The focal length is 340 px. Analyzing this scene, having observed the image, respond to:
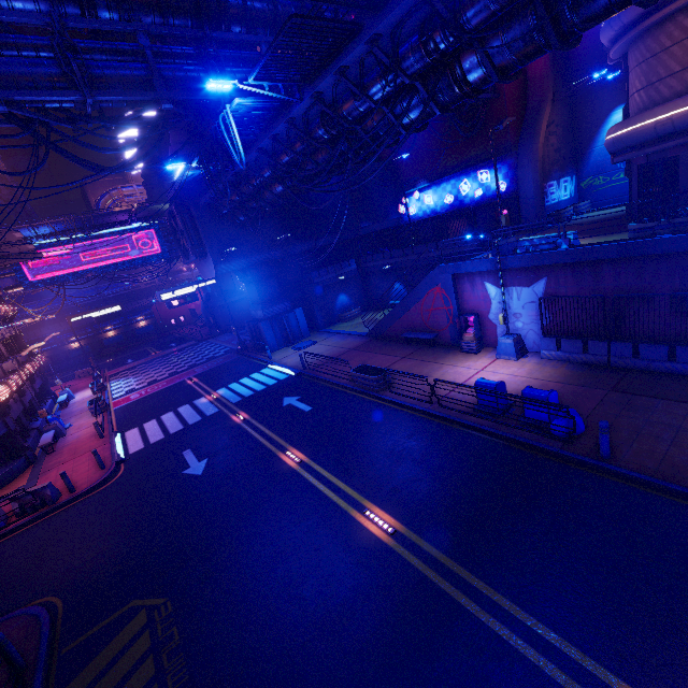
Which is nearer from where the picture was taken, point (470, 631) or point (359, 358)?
point (470, 631)

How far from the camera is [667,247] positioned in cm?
1115

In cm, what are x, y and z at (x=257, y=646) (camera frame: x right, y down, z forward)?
(-182, 637, 724)

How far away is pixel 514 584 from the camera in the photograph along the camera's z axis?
7.07m

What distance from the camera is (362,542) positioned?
900 centimetres

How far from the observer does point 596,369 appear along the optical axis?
44.3ft

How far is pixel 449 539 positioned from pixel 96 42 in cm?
2006

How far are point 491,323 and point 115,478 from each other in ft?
64.0

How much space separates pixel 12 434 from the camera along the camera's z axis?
1927 cm

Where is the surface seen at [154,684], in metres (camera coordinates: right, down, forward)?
(-3.90, 7.00, 7.08)

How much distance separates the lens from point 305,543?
31.0ft

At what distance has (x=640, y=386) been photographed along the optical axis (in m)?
11.8

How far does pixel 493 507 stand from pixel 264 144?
16480 mm

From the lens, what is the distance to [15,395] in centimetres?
2267

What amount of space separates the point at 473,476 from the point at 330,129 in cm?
1322

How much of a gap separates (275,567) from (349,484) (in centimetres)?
326

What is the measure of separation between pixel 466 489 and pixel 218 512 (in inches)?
318

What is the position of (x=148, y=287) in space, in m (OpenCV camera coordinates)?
(-34.53, -9.99, 60.88)

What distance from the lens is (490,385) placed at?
40.0 ft

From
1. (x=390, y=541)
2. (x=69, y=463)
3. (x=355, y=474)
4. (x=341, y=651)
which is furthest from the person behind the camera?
(x=69, y=463)

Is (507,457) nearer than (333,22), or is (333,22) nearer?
(333,22)

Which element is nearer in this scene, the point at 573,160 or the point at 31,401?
the point at 31,401

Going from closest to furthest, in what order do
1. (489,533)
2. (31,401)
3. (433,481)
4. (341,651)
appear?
(341,651) → (489,533) → (433,481) → (31,401)
